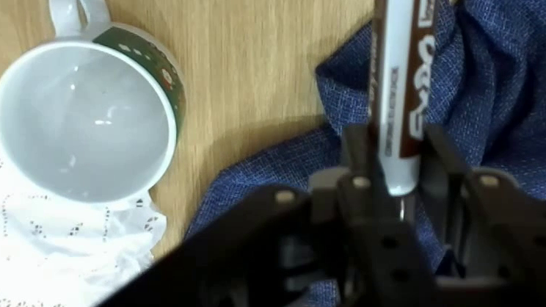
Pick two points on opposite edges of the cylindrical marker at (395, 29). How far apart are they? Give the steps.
True size ~ 1.6 cm
Opposite edges: (374, 28), (434, 32)
Apparent size = sqrt((434 - 374)**2 + (32 - 28)**2) = 60 px
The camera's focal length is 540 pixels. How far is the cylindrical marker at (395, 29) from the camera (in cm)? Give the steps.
Depth = focal length * true size / apparent size = 540 * 1.6 / 60 = 14.4 cm
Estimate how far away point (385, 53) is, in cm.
14.7
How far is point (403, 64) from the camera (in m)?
0.146
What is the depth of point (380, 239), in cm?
9.9
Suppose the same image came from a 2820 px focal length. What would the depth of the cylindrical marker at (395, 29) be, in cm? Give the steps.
Depth = focal length * true size / apparent size = 2820 * 1.6 / 60 = 75.2 cm
